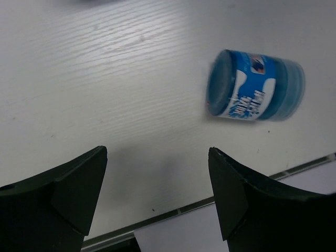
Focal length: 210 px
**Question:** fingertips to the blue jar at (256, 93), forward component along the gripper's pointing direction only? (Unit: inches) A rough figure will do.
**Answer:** approximately 2 in

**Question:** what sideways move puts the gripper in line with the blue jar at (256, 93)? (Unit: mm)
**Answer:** right by 83 mm

